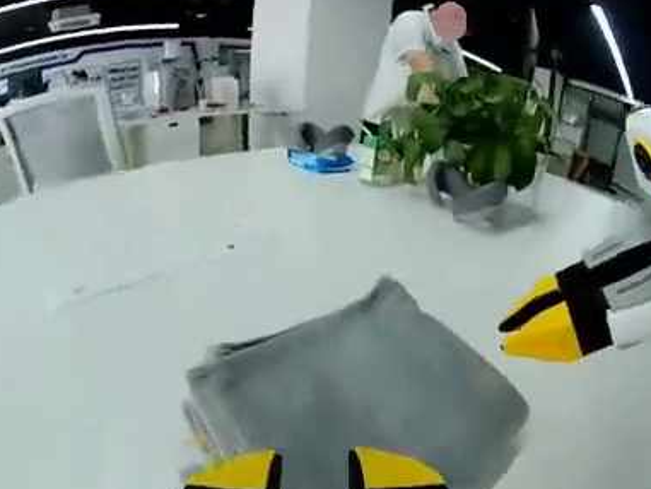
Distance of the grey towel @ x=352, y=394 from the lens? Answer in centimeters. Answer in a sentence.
The depth of the grey towel @ x=352, y=394 is 20.9 centimeters.

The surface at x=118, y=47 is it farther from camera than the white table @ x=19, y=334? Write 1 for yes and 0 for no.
1

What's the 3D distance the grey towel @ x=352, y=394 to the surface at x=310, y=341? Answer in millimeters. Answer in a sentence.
The direct distance between the grey towel @ x=352, y=394 and the surface at x=310, y=341 works out to 49 millimeters.

